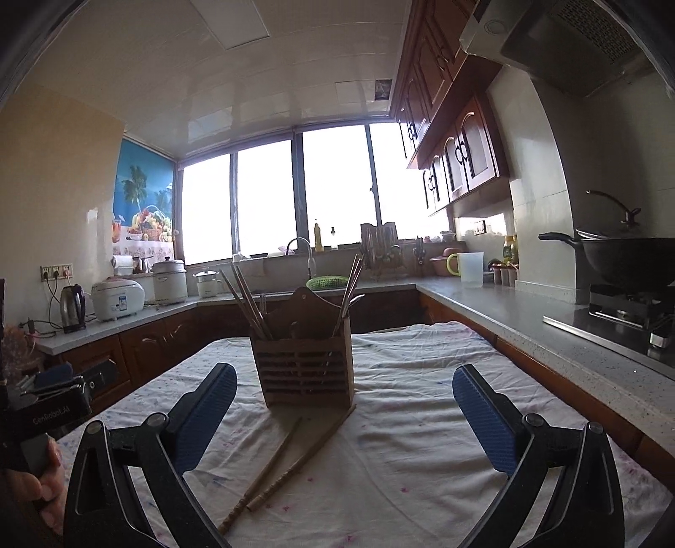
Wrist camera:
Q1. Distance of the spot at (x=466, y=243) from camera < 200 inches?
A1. Yes.

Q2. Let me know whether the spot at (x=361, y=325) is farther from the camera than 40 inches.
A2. Yes.

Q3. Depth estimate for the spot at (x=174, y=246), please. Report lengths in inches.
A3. About 87.4 inches.

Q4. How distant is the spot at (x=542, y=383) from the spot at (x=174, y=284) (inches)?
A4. About 76.0 inches.

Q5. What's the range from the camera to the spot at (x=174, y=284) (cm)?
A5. About 152.1 centimeters.

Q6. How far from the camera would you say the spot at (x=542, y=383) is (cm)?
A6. About 33.1 centimeters.

